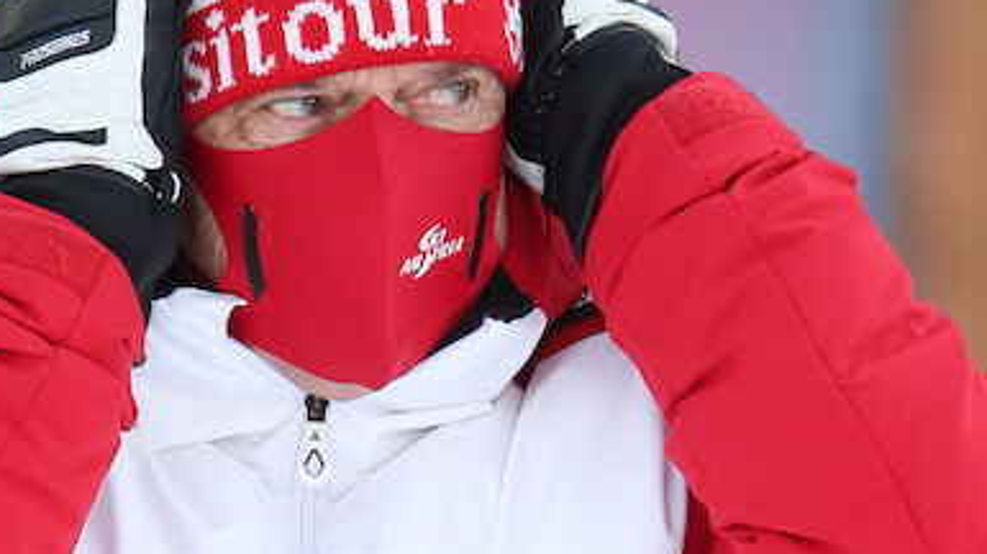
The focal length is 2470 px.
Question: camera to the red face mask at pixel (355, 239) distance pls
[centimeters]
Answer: It's roughly 128.7 cm from the lens.

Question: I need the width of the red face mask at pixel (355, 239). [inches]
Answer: Close to 6.0 in.

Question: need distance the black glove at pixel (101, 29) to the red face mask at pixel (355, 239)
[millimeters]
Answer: About 172 mm apart.

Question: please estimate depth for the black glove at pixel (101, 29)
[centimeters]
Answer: I'd estimate 124.7 cm.

